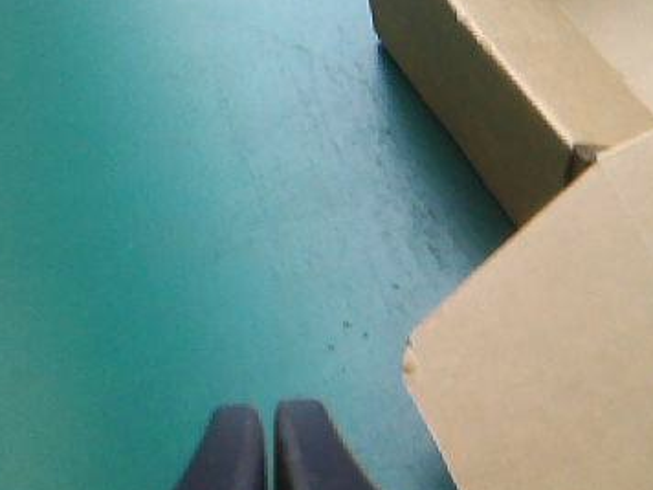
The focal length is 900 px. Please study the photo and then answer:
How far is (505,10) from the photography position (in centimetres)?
41.0

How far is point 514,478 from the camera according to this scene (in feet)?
1.033

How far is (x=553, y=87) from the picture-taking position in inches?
14.53

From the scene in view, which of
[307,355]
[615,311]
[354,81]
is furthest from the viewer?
[354,81]

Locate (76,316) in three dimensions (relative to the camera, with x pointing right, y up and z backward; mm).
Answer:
(-125, -36, -447)

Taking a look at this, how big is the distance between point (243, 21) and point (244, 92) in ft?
0.189

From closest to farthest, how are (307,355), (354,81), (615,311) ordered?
(615,311) → (307,355) → (354,81)

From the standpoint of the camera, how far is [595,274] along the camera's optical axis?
0.936ft

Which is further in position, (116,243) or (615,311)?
(116,243)

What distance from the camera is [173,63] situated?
532 millimetres

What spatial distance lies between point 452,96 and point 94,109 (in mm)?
214

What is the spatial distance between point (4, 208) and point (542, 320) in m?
0.317

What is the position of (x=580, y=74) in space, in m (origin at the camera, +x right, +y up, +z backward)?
(0.110, 0.075, -0.407)

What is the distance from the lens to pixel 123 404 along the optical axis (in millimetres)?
417

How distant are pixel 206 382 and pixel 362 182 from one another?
130 millimetres

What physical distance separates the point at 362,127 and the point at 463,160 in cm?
5.8

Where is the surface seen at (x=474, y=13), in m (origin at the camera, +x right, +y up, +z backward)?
(0.061, 0.096, -0.382)

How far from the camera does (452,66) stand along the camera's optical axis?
1.360 ft

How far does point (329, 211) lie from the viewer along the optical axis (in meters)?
0.458

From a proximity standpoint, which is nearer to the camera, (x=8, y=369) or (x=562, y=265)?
(x=562, y=265)

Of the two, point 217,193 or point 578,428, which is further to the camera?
point 217,193

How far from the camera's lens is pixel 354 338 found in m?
0.418

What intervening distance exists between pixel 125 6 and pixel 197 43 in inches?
2.53
